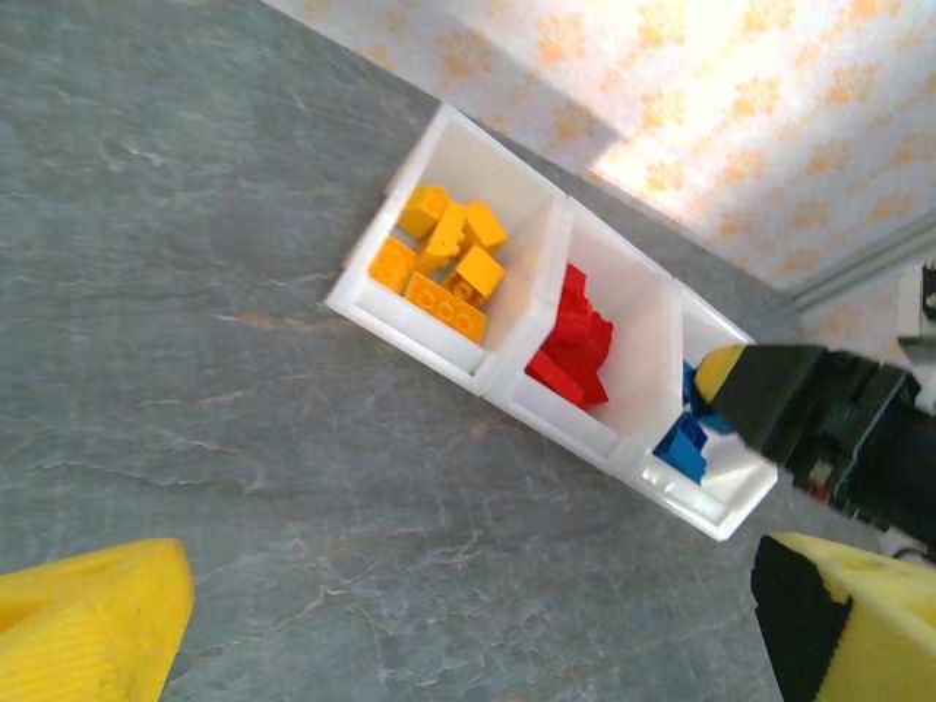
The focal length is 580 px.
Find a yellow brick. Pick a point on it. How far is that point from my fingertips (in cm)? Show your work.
Where the fingertips would meet: at (468, 565), depth: about 9.4 cm
Yellow brick: at (424, 291), depth: about 40.5 cm
Forward = object depth - fingertip depth = 40.5 - 9.4 = 31.1 cm
Right of the fingertips: about -2.6 cm
Down from the fingertips: about -7.7 cm
Distance = sqrt(forward^2 + right^2 + down^2) = sqrt(31.1^2 + (-2.6)^2 + (-7.7)^2) = 32.1 cm
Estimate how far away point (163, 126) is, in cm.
37.7
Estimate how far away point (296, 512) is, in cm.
31.3
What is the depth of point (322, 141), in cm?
45.1
